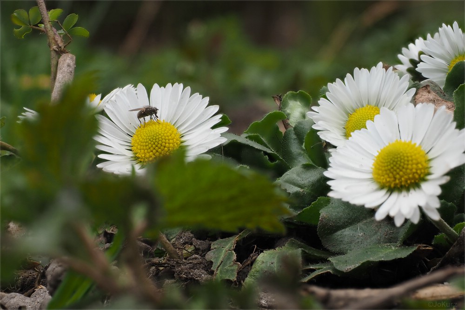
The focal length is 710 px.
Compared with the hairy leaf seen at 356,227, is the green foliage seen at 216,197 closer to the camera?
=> yes
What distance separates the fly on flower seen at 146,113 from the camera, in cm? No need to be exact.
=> 13 cm
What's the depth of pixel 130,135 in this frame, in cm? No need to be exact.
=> 13 cm
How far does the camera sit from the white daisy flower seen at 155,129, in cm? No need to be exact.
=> 13 cm
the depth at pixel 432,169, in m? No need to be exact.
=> 0.11 m
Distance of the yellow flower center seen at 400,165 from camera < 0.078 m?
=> no
